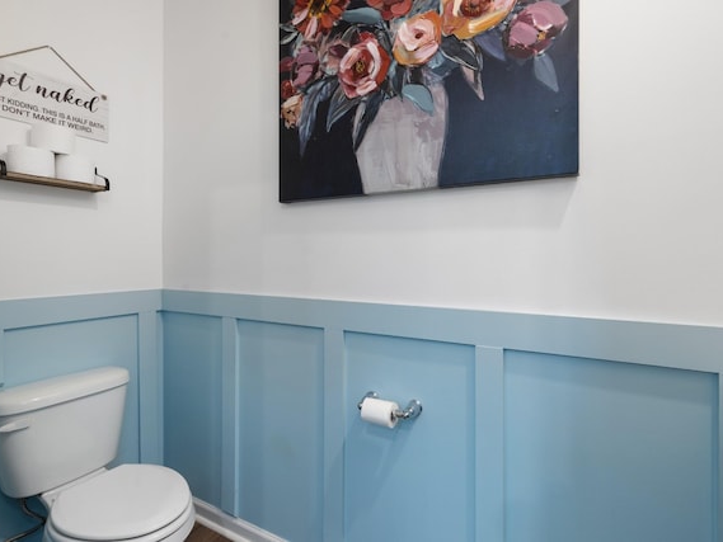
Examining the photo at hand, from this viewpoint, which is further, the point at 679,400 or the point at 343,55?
the point at 343,55

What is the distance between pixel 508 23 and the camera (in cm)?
94

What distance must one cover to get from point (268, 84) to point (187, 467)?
155 cm

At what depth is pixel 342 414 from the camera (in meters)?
1.24

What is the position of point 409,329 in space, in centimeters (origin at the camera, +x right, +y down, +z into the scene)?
(14, 17, 112)

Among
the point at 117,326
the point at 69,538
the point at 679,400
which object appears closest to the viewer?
the point at 679,400

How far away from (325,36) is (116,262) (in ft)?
3.80

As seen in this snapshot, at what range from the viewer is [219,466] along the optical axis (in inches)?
60.2

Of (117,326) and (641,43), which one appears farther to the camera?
(117,326)

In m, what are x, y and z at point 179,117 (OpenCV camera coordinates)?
(-0.75, -0.64, 1.63)

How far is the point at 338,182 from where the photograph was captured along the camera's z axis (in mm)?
1211

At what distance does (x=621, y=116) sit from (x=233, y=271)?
130 cm

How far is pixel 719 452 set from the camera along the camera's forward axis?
0.78 m

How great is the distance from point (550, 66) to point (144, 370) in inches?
70.4

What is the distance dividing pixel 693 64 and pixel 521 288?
586 millimetres

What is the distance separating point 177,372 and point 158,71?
1278 millimetres

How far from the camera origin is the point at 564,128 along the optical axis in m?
0.89

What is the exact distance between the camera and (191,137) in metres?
1.60

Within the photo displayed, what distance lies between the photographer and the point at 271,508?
4.60 ft

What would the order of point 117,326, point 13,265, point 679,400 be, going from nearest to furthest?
point 679,400
point 13,265
point 117,326

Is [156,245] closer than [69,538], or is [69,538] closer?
[69,538]

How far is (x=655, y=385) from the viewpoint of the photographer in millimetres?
843

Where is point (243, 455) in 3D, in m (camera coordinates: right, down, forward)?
(-0.44, 0.69, 1.47)
